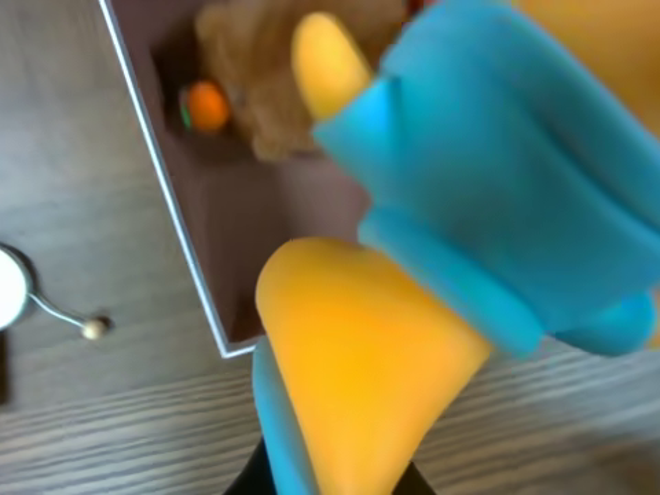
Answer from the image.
[request] Using clock directions with 12 straight ahead, is the orange ball nearer 9 o'clock or 3 o'clock for someone in front of the camera facing it?
a) 3 o'clock
b) 9 o'clock
[reply] a) 3 o'clock
[request] If the orange ball is the target, which direction of camera turn would correct the aim, right or left?
a) left
b) right
[reply] a) left
